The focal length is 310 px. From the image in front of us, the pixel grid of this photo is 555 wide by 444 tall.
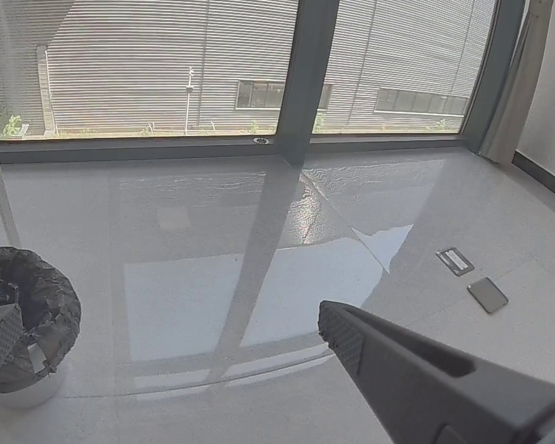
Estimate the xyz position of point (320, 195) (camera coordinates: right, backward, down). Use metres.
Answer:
(0.164, -1.248, -0.096)

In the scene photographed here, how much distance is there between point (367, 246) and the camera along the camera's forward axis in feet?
3.542

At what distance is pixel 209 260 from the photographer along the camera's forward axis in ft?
2.844

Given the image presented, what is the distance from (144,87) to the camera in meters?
1.036

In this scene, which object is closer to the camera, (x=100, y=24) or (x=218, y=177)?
(x=100, y=24)

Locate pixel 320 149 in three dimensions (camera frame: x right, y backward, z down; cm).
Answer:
(20.9, -150.4, -33.3)

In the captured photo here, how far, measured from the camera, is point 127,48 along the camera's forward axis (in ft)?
3.004

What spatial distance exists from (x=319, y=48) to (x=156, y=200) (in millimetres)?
820

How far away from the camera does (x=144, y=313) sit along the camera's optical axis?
688 millimetres

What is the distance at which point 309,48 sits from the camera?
3.747 ft

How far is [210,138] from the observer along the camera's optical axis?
1.275 m

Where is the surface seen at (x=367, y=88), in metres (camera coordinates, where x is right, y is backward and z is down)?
(0.473, -1.521, -0.628)

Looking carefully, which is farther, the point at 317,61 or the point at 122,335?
the point at 317,61

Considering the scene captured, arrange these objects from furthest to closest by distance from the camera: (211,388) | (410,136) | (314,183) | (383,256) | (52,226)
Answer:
(410,136) > (314,183) > (383,256) > (52,226) > (211,388)

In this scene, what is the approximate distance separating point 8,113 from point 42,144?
0.611 feet

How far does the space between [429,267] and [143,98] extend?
118.0 centimetres

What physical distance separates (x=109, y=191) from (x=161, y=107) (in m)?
0.404

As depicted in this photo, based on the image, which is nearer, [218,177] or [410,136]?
[218,177]

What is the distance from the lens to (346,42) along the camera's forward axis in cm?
130.3

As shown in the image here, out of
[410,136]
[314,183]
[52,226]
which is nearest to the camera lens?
[52,226]

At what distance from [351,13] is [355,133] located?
60.6cm

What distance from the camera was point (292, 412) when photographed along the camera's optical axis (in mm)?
624

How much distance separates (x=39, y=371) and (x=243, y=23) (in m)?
1.225
